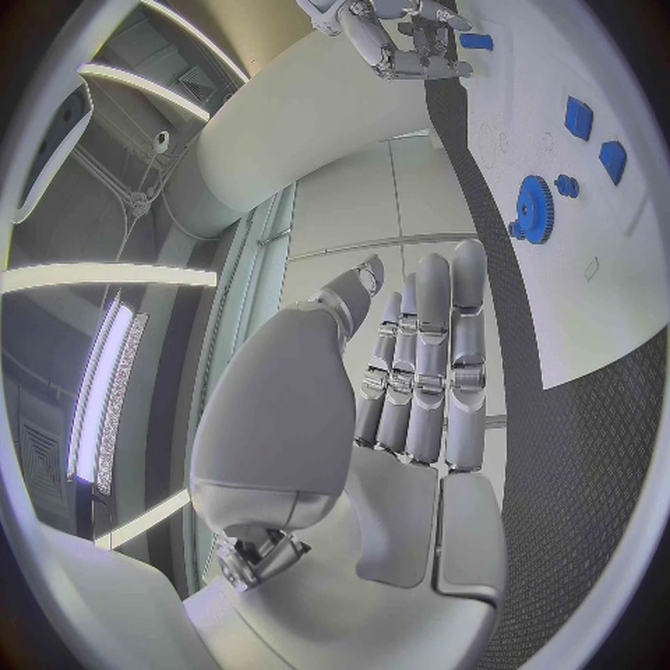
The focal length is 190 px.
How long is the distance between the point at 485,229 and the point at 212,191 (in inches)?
70.88

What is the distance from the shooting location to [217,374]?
146.8cm

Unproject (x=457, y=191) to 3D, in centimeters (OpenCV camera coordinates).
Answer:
(78.7, -76.8, 97.4)

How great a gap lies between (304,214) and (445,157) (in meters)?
1.197

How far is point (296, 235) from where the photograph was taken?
4.767ft

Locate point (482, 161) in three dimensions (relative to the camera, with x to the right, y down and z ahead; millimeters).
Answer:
(244, -239, 213)

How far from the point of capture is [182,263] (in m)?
1.381

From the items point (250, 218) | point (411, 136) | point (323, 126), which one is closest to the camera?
point (323, 126)

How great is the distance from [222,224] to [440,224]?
1.817 metres

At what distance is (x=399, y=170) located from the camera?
117.9 cm

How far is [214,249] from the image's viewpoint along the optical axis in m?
1.608

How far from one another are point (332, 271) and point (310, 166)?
66.9cm

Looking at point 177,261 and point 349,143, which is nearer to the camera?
point 349,143

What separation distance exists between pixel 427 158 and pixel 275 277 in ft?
4.895

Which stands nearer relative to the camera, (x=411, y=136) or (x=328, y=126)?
(x=328, y=126)

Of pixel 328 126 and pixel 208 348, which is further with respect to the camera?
pixel 208 348

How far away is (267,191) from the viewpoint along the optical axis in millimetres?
1307

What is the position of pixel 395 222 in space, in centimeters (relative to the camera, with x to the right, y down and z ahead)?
(36.7, -58.6, 110.4)

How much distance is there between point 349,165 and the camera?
1.398 m

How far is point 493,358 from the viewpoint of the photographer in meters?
0.760

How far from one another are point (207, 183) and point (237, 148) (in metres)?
0.393

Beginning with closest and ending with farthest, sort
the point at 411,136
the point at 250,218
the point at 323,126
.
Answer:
1. the point at 323,126
2. the point at 411,136
3. the point at 250,218

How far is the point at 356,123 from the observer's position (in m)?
0.897
